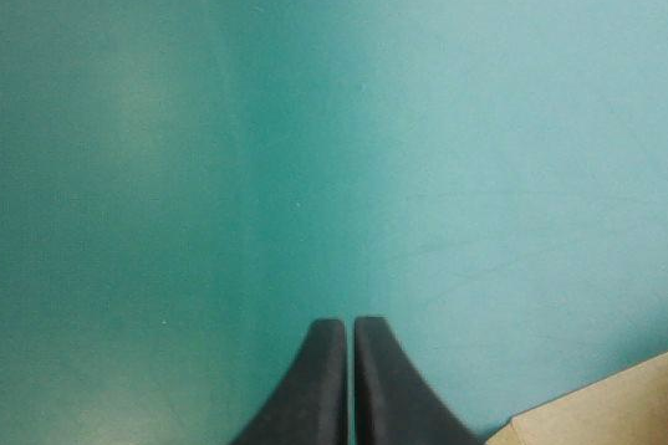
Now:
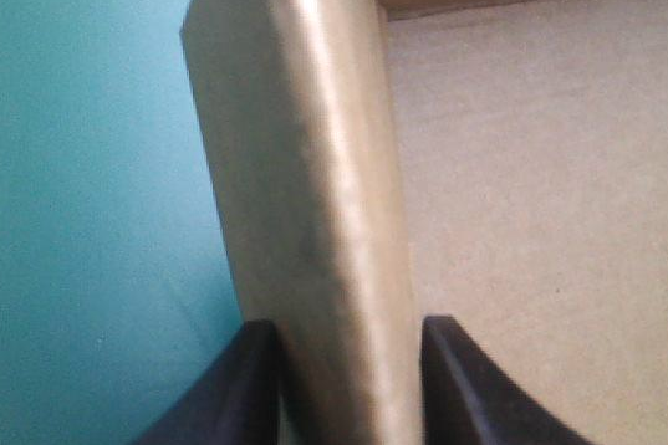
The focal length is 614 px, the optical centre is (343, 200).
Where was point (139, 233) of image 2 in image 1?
[632, 64]
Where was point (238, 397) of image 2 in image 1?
on the gripper
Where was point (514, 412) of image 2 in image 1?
on the gripper
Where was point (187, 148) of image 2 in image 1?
out of view
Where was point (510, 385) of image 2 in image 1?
on the gripper
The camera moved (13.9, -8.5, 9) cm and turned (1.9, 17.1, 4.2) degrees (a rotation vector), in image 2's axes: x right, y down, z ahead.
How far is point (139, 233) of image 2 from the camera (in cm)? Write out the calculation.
In image 1: (632, 64)
Lens distortion: small
Without the rotation = (632, 64) rotated by (-1.9, -17.1, -4.2) degrees = (421, 83)
Parallax in x = 421 - 139 = 282 px
Pixels from centre = 421 - 343 = 78 px
Depth = (focal length · move right - pixels from centre · move ahead) / parallax = (614 · 13.9 - 78 · 9) / 282 = (8534.6 - 702) / 282 = 7832.6 / 282 = 27.8 cm
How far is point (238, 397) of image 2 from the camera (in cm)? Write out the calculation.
In image 1: it moves with the camera, so can't triangulate
Estimated depth ≈ 8.8 cm
